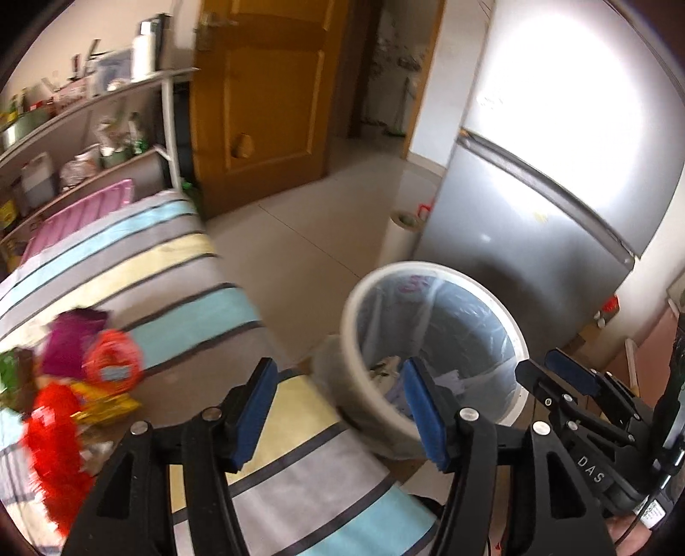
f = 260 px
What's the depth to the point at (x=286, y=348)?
76.7 cm
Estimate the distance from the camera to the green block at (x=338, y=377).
I don't see any green block in this image.
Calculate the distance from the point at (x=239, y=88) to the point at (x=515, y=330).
120.8 cm
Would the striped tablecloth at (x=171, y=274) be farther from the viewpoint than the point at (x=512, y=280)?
no
